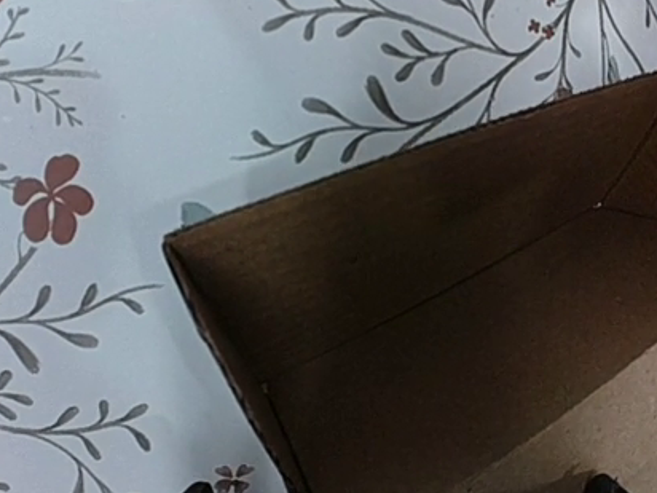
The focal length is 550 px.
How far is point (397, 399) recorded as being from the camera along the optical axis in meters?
0.10

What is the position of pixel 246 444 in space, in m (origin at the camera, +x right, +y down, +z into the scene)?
(-0.021, 0.050, 0.131)

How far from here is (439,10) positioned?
12.2 cm

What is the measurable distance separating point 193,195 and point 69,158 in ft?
0.10

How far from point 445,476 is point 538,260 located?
6.5 centimetres

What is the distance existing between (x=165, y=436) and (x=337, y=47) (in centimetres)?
10.1

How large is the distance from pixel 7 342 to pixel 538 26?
0.15 metres

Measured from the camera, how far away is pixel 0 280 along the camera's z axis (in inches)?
4.22

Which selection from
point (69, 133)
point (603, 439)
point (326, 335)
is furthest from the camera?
point (326, 335)

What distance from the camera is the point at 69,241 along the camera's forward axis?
0.11m

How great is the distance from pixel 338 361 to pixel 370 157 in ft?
0.16

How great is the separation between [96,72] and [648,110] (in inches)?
4.84

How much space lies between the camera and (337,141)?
12.2 centimetres

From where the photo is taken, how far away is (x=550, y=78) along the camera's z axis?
134mm

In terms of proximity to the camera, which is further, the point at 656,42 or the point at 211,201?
the point at 656,42

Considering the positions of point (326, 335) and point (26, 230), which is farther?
point (326, 335)

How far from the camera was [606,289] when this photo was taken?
4.07 inches

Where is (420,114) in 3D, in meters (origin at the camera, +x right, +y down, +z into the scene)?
(0.022, -0.032, 0.126)

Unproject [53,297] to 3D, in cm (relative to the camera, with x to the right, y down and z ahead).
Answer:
(-6.2, 1.2, 11.1)

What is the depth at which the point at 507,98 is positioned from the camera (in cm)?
13.2

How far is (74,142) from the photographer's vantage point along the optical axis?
0.11 meters

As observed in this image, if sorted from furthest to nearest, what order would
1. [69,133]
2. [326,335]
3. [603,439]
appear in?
1. [326,335]
2. [69,133]
3. [603,439]

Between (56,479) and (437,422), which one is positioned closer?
(437,422)
